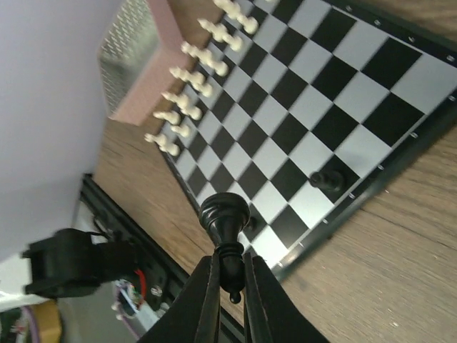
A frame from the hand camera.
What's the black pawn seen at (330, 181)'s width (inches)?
0.6 in.
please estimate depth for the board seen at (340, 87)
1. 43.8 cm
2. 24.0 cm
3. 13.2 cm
2
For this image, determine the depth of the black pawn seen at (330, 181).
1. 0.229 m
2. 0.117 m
1
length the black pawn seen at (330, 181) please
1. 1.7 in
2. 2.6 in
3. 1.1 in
3
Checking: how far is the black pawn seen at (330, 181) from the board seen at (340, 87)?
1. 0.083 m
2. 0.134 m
1
